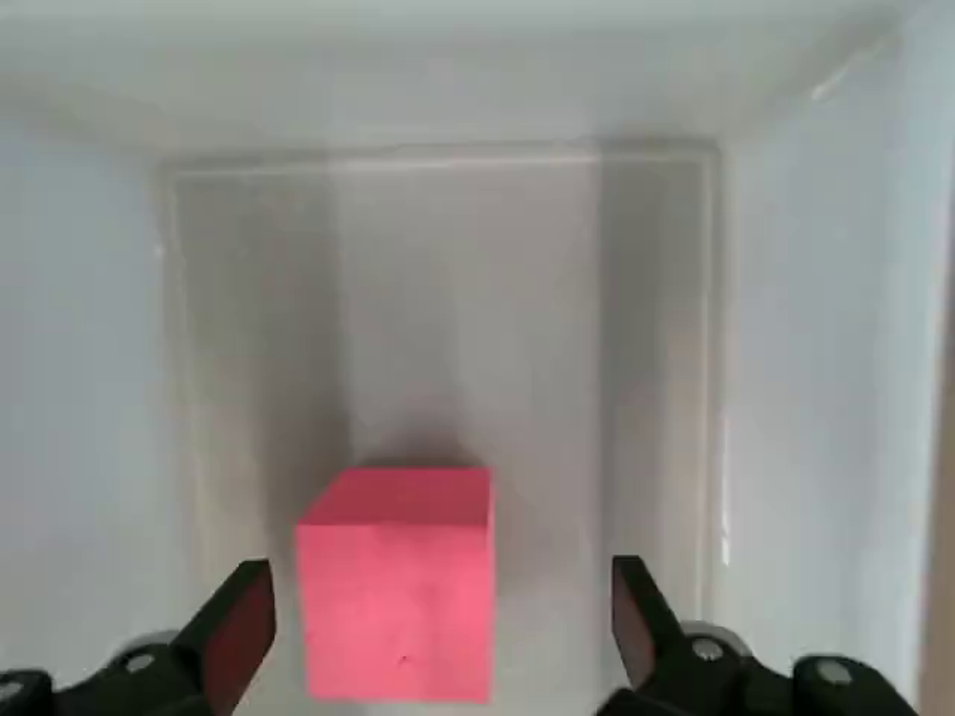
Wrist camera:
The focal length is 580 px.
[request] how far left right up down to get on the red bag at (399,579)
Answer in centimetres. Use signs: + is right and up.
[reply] -1.5, -1.2
